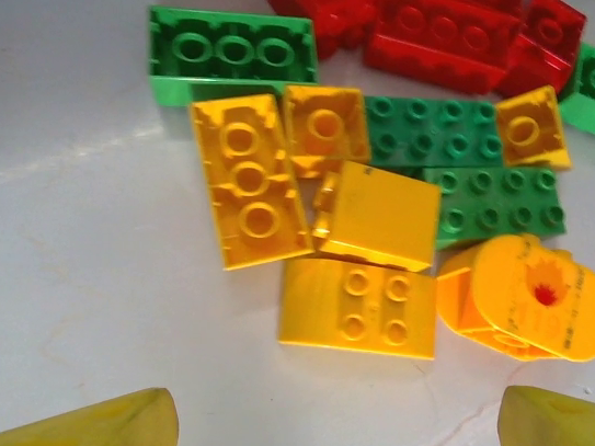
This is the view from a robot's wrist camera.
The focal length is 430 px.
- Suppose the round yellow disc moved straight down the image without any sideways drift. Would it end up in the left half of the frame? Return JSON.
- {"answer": "no"}
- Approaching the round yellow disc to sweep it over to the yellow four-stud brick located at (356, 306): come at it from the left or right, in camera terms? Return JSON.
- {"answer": "right"}
